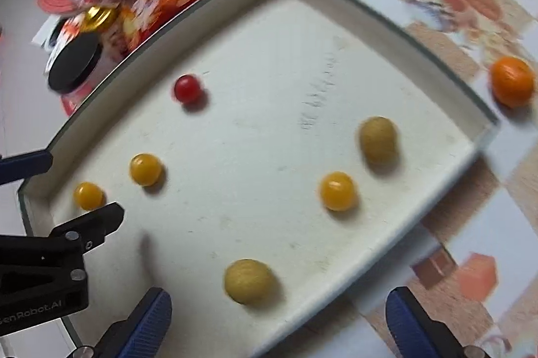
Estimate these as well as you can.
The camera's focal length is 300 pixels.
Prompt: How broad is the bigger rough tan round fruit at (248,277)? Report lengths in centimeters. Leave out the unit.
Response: 3

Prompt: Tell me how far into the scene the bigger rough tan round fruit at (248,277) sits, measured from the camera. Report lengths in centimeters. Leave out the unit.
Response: 16

